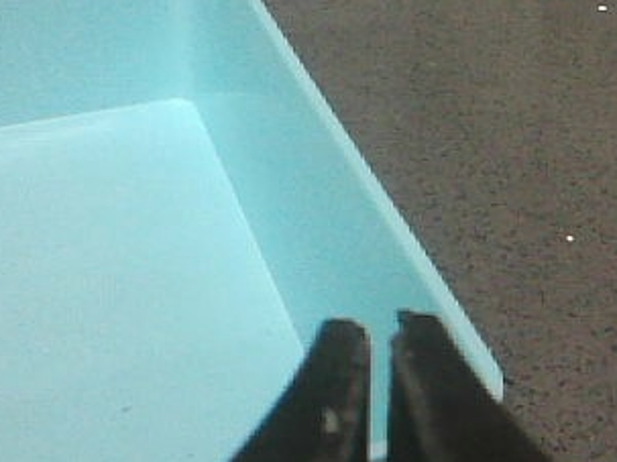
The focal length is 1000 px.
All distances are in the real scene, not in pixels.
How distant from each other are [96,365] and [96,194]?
3.80 inches

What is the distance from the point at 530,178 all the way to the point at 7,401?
0.24m

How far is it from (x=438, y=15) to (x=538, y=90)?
0.09m

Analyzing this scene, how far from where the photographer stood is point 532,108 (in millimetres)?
493

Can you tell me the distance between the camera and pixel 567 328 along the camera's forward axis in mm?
373

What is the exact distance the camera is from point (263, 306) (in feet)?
1.24

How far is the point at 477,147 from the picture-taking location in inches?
18.34

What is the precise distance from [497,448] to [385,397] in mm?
22

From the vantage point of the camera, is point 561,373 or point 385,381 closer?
point 385,381

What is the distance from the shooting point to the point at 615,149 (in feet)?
1.52

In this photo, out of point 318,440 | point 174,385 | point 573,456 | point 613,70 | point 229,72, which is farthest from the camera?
point 613,70

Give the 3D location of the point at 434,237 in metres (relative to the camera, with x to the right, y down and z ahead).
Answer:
(0.052, 0.003, 0.414)

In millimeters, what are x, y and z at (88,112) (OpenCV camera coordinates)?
(-103, -56, 477)

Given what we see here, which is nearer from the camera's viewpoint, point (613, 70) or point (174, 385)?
point (174, 385)

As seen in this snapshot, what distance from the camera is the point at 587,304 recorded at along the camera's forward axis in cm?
38.3

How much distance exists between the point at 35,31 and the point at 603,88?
0.917 ft

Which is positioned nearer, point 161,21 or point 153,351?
point 153,351

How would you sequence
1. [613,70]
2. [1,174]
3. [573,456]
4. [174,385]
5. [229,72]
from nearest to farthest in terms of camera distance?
[573,456] < [174,385] < [229,72] < [1,174] < [613,70]

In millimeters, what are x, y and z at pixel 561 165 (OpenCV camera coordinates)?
(116, -30, 455)

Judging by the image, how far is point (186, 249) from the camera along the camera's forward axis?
1.324 feet

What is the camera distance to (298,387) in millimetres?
95

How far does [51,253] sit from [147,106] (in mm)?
107

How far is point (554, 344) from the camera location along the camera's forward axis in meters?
0.37
